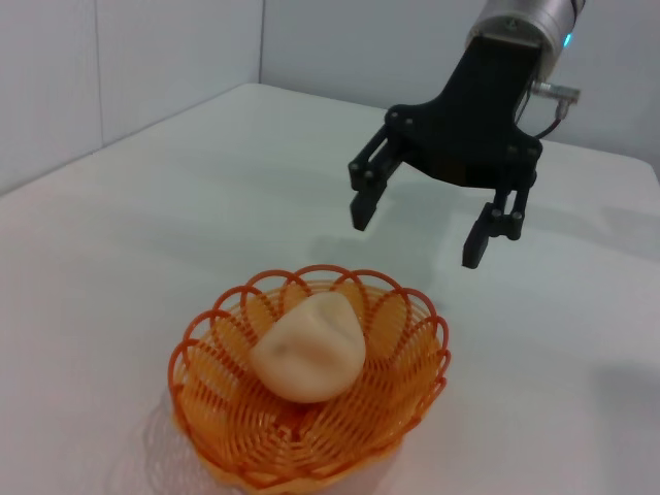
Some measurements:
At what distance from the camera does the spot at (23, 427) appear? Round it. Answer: Approximately 33cm
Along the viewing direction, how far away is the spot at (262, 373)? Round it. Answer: Approximately 35cm
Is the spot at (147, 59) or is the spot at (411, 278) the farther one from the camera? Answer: The spot at (147, 59)
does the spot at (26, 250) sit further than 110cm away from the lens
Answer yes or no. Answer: No
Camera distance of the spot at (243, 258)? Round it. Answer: Approximately 51cm
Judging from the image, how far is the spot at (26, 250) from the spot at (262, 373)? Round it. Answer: Approximately 24cm
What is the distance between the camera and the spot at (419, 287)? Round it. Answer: Approximately 50cm
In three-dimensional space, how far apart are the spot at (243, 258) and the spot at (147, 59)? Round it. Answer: Approximately 31cm
